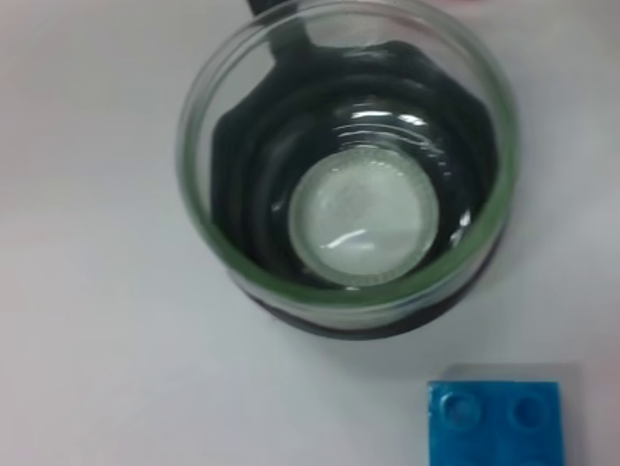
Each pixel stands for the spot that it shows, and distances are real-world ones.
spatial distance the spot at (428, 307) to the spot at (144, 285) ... 0.08m
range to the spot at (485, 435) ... 0.21m
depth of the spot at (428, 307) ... 0.22m
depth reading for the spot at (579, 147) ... 0.24m
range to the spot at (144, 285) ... 0.24m
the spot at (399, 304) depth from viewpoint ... 0.21m
